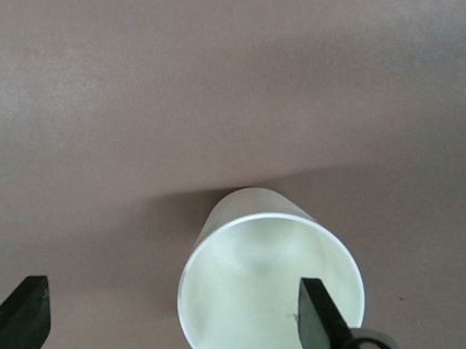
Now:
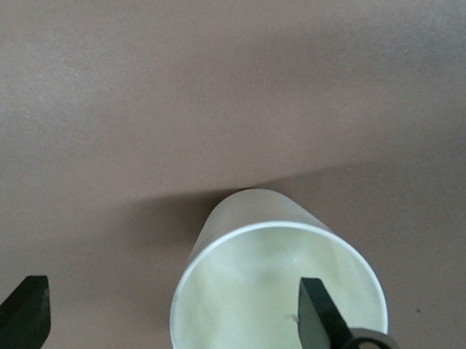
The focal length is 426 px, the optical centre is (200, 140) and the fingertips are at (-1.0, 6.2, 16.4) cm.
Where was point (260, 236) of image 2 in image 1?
[256, 228]
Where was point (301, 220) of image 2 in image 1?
[293, 213]
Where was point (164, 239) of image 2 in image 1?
[171, 233]
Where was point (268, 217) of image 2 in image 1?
[261, 209]
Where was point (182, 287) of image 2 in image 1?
[186, 276]
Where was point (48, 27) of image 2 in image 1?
[68, 43]
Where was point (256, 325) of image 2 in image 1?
[253, 310]
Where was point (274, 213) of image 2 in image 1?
[267, 207]
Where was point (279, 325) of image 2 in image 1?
[275, 314]
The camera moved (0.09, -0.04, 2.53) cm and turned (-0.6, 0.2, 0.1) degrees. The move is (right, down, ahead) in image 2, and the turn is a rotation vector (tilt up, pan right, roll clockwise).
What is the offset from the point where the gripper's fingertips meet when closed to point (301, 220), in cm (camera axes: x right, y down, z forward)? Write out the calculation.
Match in image 1: (293, 213)
Lens distortion: small
Corrected for the turn = (293, 213) rotated by (0.6, -0.2, -0.1) degrees = (291, 208)
Parallax in y = 208 - 220 = -12 px
Pixels from centre = 208 - 140 = 68 px
Depth = (focal length * move down - pixels from centre * move ahead) / parallax = (426 * (-0.04) - 68 * 2.53) / (-12) = (-17.04 - 172.04) / (-12) = -189.08 / (-12) = 15.8 cm
Right of the camera = (x - centre x) * depth / focal length = (301 - 200) * 15.8 / 426 = 3.7 cm
Down from the camera = (y - centre y) * depth / focal length = (220 - 140) * 15.8 / 426 = 3.0 cm
From the fingertips = (right, down, depth) - fingertips = (3.7, 3.0, 15.8) - (-1.0, 6.2, 16.4) = (4.7, -3.2, -0.6) cm
Between the fingers? no
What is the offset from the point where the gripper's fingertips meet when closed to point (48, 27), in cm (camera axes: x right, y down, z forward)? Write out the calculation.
Match in image 1: (68, 43)
Lens distortion: small
Corrected for the turn = (68, 43) rotated by (0.6, -0.2, -0.1) degrees = (66, 38)
Parallax in x = 66 - 48 = 18 px
Pixels from centre = 66 - 200 = -134 px
Depth = (focal length * move right - pixels from centre * move ahead) / parallax = (426 * 0.09 - (-134) * 2.53) / 18 = (38.34 - (-339.02)) / 18 = 377.36 / 18 = 21.0 cm
Right of the camera = (x - centre x) * depth / focal length = (48 - 200) * 21.0 / 426 = -7.5 cm
Down from the camera = (y - centre y) * depth / focal length = (27 - 140) * 21.0 / 426 = -5.6 cm
From the fingertips = (right, down, depth) - fingertips = (-7.5, -5.6, 21.0) - (-1.0, 6.2, 16.4) = (-6.5, -11.8, 4.6) cm
Between the fingers? no
